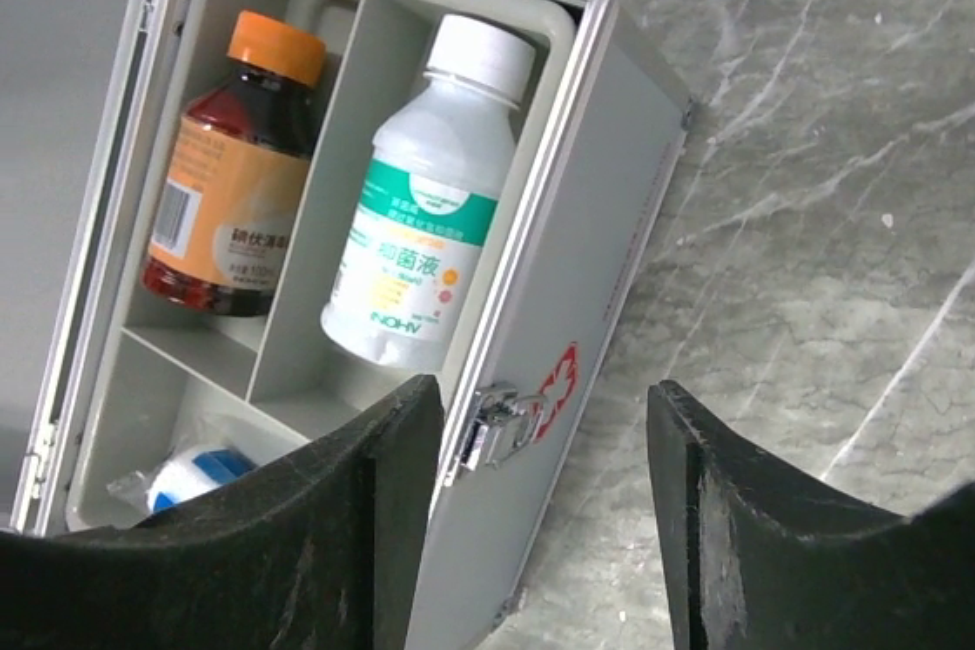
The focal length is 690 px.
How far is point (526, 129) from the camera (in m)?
0.187
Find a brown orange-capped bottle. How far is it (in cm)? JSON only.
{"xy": [234, 185], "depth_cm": 22.0}
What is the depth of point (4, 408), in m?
0.287
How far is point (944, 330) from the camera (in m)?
0.251
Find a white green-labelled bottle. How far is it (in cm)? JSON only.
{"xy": [443, 154], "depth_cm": 18.8}
